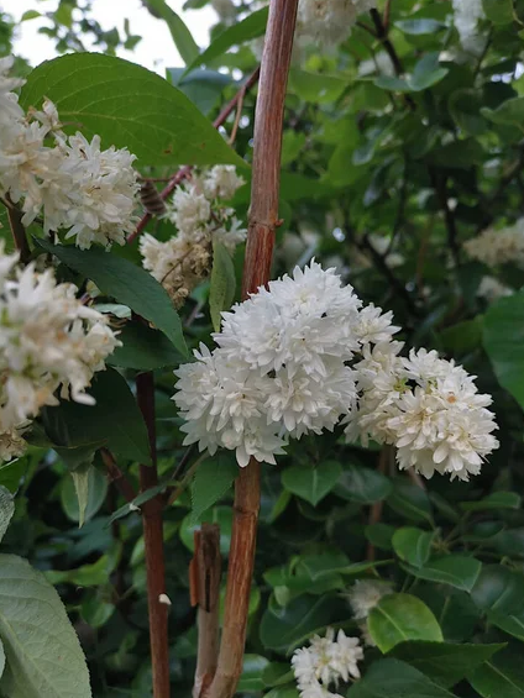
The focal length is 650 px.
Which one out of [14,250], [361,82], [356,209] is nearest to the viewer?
[14,250]

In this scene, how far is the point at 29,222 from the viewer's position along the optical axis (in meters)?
0.31

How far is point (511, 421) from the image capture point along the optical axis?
31.7 inches

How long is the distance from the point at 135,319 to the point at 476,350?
1.75ft

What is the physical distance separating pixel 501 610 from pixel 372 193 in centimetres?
53

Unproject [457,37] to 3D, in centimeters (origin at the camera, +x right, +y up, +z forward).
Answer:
(23, 36, 76)

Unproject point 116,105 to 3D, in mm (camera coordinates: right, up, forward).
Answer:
(-92, 154, 415)

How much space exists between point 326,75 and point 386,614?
595 mm

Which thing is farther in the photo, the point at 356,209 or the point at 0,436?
the point at 356,209

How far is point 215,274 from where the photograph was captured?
1.32ft

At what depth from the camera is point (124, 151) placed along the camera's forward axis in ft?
1.19

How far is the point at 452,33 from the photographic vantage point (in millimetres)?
762

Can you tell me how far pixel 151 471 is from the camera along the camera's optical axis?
0.42 meters

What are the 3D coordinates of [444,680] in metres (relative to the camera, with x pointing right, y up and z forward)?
(0.13, -0.23, 0.46)

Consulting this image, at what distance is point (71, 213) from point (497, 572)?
44 centimetres

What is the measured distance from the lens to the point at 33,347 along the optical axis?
215 mm

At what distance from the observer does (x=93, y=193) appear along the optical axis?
1.11 ft

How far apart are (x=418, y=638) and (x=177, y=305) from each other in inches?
11.9

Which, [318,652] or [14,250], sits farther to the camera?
[318,652]

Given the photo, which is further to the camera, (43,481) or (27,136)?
(43,481)

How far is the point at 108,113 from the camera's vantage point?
1.36 feet

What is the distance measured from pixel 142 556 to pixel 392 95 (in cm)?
60

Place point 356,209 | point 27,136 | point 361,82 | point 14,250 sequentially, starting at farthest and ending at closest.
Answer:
point 356,209 > point 361,82 > point 14,250 > point 27,136
